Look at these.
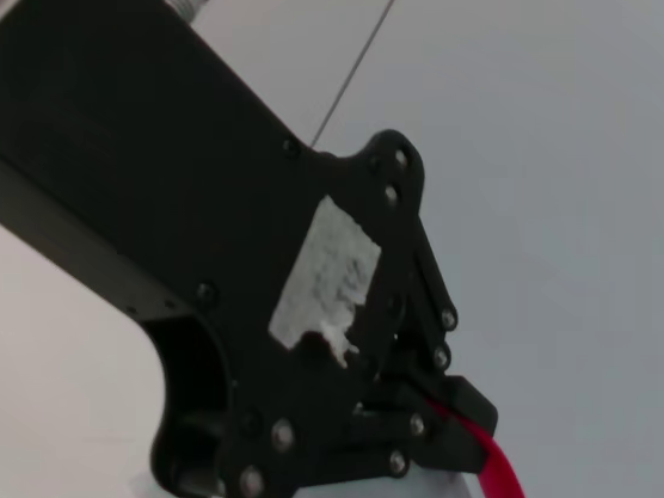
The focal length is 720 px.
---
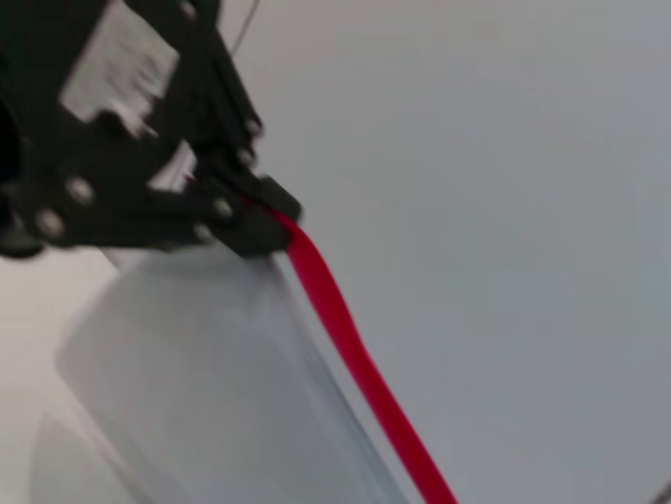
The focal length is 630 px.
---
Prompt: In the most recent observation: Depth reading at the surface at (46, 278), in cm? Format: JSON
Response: {"estimate_cm": 39.5}

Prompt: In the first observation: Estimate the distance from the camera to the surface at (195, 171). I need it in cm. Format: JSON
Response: {"estimate_cm": 10.0}

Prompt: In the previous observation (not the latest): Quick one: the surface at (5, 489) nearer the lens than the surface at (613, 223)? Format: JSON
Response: {"estimate": false}

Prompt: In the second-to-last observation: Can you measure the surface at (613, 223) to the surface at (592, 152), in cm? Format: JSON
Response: {"estimate_cm": 3.9}

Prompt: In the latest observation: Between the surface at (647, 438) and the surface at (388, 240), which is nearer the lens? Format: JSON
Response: {"estimate": "surface at (647, 438)"}

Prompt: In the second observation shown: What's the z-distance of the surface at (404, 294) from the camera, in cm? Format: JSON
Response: {"estimate_cm": 37.5}

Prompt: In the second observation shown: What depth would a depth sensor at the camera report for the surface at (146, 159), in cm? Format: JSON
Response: {"estimate_cm": 10.8}

